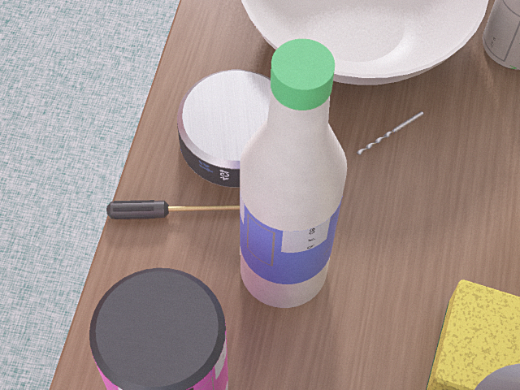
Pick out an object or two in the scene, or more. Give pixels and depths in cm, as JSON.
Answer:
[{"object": "bottle", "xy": [292, 181], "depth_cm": 48.3}, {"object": "can", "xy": [222, 122], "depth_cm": 64.8}]

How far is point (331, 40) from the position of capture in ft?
2.377

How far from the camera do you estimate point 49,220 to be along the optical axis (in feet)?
5.594

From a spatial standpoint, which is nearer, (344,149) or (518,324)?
(518,324)

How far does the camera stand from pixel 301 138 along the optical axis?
0.460m

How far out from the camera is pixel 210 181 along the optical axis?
0.658 m

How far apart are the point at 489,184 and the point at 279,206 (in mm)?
233

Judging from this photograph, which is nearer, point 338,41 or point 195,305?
point 195,305

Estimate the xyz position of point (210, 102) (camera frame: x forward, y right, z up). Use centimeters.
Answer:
(65.6, -3.6, 6.6)

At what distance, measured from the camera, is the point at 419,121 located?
69.4 cm

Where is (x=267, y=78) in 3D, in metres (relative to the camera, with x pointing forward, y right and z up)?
(0.668, 0.006, 0.085)

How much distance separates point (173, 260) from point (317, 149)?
0.197 meters

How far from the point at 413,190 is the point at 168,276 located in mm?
230

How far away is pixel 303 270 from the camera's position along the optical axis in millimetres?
568

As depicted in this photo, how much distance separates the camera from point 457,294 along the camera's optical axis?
1.920ft

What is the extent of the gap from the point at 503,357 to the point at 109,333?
243 millimetres

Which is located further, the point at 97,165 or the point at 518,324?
the point at 97,165

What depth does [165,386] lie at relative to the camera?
479 mm
